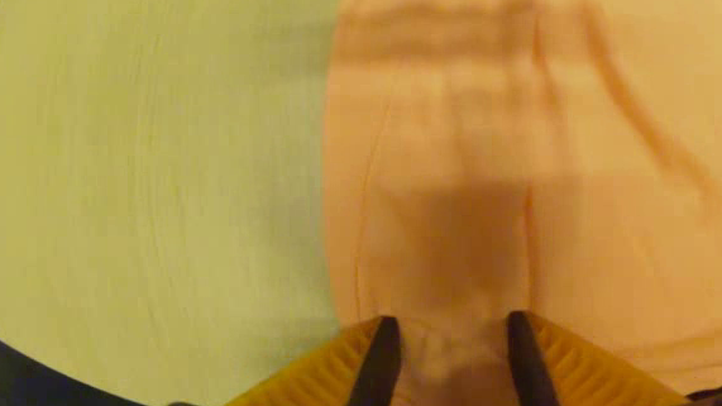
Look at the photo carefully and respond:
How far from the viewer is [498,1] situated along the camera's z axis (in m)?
0.134

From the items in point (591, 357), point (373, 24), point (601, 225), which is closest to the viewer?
point (591, 357)

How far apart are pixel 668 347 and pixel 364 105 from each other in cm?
16.7

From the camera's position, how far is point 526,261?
0.135 meters

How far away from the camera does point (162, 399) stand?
17.7cm

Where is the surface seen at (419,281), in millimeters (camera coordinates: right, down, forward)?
(20, 33, 146)

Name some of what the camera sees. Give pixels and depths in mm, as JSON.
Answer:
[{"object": "orange polo shirt", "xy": [578, 70], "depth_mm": 127}, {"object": "wooden table", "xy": [148, 70], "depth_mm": 179}]

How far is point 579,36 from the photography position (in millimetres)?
126

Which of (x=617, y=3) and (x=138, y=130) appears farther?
(x=138, y=130)

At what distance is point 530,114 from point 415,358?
0.374 feet

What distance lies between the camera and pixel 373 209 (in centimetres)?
14.8

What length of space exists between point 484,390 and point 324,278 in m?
0.080

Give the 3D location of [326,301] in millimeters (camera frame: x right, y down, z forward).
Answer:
(-14, 43, 153)

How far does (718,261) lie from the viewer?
0.114 meters

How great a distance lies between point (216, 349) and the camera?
0.544ft

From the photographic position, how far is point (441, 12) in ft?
0.460

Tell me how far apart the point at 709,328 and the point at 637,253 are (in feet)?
0.190
